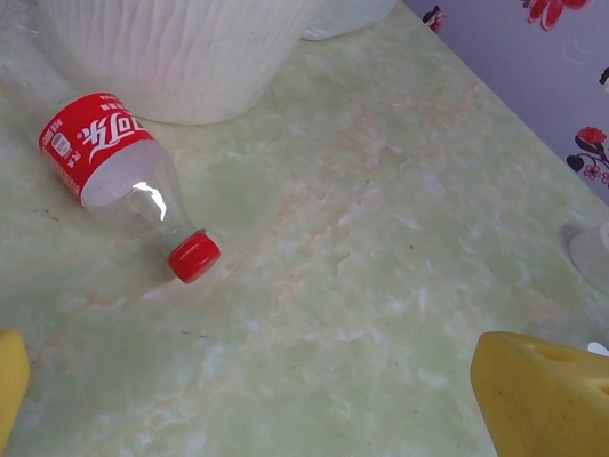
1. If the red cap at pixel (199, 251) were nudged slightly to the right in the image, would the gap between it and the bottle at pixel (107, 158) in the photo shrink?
no
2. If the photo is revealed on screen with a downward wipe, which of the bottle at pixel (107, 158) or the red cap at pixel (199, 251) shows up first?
the bottle
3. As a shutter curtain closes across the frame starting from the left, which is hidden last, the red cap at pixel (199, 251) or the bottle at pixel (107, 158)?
the red cap
